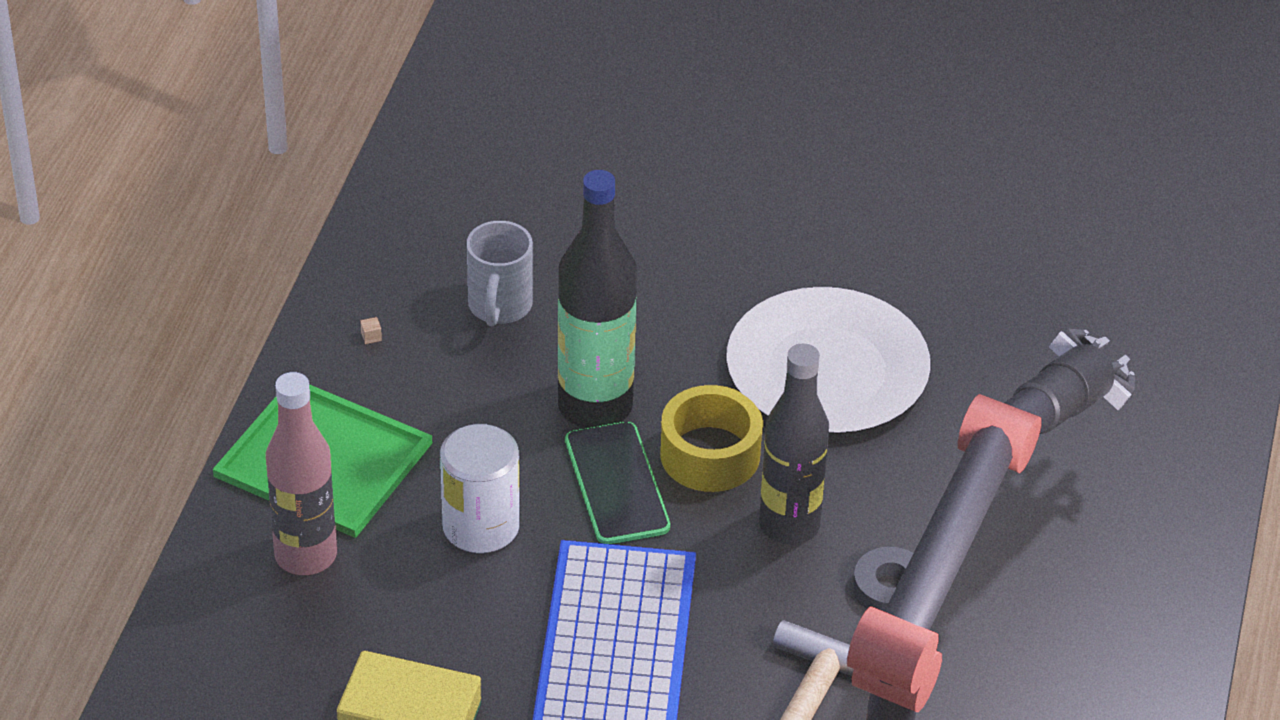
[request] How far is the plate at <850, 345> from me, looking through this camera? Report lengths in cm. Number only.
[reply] 327
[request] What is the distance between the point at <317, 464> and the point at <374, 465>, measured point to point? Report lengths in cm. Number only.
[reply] 20
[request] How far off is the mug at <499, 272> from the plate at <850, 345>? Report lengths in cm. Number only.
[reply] 37
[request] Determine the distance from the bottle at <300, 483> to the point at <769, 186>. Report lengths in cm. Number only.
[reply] 74
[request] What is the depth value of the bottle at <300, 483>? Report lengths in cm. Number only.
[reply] 295
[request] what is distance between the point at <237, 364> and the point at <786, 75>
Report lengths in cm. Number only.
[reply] 113
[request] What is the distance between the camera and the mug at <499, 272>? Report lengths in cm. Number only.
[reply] 323
